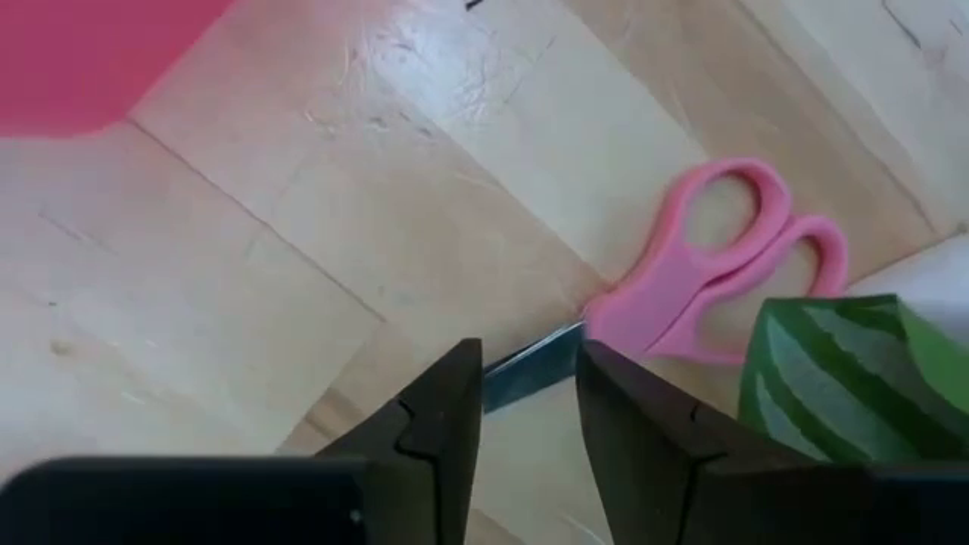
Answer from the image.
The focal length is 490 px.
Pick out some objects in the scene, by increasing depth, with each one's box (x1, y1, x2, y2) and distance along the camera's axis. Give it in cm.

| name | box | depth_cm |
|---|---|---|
| pink plastic object | [0, 0, 233, 136] | 10.3 |
| pink plastic object | [584, 157, 848, 365] | 12.8 |

